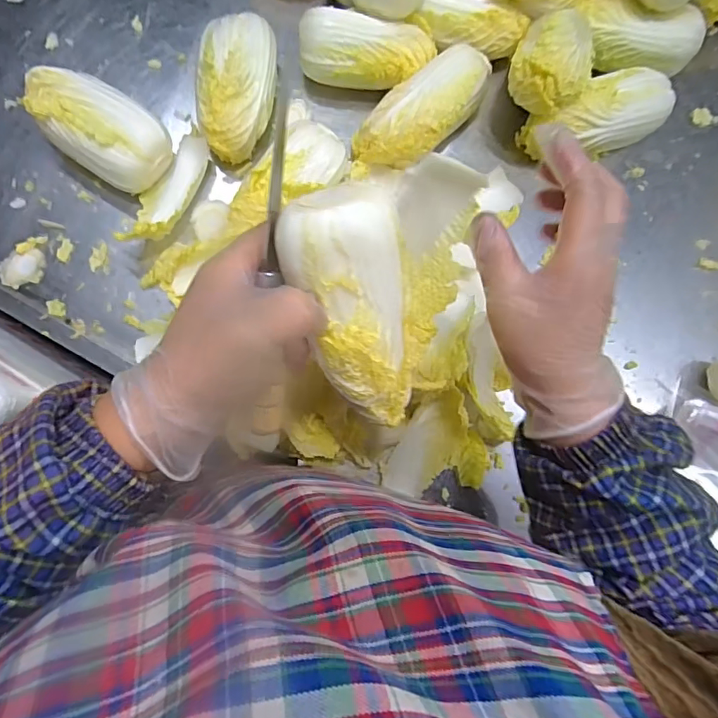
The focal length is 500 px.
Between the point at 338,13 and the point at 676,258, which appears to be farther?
the point at 676,258

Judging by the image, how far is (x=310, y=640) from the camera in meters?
0.17

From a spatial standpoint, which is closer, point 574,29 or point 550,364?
point 550,364

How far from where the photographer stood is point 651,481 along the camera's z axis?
0.29m

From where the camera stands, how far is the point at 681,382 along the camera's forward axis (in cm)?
53.7

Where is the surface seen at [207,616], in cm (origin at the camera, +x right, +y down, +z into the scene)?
(-5.4, 9.0, 17.5)

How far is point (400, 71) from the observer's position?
1.685 feet

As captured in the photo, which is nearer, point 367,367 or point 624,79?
point 367,367

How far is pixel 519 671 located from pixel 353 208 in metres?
0.20

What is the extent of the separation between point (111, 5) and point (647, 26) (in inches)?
22.48

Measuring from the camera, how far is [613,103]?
0.50 metres

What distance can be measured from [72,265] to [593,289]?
47.2 centimetres

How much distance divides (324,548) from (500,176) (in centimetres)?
44.2

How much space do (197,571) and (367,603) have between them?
0.07m

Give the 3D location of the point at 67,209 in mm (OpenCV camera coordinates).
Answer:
(-300, -154, 500)

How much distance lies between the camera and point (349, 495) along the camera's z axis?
0.857ft

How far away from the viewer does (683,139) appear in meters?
0.58

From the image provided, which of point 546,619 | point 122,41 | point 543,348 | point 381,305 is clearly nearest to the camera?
point 546,619

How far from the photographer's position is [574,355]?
0.29 metres

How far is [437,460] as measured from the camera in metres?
0.49

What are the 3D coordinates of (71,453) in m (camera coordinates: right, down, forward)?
(-0.139, 0.046, 0.236)

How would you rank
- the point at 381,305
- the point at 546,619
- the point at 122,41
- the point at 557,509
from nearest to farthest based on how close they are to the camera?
the point at 546,619, the point at 381,305, the point at 557,509, the point at 122,41

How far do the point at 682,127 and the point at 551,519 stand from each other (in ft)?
1.65
